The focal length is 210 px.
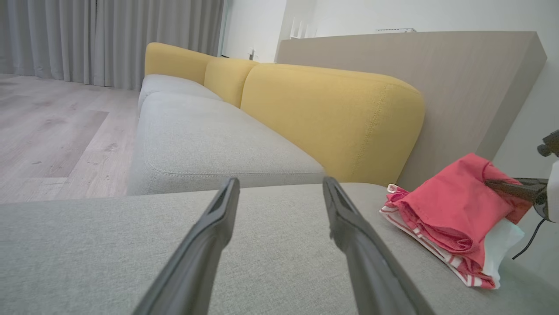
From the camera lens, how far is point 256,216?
305mm

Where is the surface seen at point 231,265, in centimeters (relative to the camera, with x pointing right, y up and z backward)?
(-4.8, -9.9, -21.2)

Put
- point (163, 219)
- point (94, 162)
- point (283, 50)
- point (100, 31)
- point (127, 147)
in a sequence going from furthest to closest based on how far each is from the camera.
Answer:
1. point (100, 31)
2. point (283, 50)
3. point (127, 147)
4. point (94, 162)
5. point (163, 219)

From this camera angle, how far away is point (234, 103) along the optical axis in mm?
1631

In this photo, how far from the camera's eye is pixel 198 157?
1.717 feet

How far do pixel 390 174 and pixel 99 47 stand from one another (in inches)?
141.81

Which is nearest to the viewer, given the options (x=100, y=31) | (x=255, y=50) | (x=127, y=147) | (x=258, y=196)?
(x=258, y=196)

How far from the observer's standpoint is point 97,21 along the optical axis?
249.8cm

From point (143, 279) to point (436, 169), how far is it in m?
0.910

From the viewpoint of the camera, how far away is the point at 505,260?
1.204ft

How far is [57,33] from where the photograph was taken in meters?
2.365

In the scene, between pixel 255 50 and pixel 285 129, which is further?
pixel 255 50

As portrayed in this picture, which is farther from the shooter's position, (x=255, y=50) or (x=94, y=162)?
(x=255, y=50)

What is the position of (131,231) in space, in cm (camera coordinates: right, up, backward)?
(-16.1, -7.1, -22.9)

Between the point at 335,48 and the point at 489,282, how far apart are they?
4.144ft

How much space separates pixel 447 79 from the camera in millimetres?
739

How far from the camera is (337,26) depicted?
5.181 ft

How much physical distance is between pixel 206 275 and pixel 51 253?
21.8 centimetres

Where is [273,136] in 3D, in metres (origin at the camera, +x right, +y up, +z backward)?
(-0.024, 0.120, -0.856)

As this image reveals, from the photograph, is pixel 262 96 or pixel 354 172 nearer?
pixel 354 172

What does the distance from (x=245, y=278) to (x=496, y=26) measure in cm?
129.9

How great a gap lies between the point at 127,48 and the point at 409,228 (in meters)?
3.680

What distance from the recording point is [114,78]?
2817mm
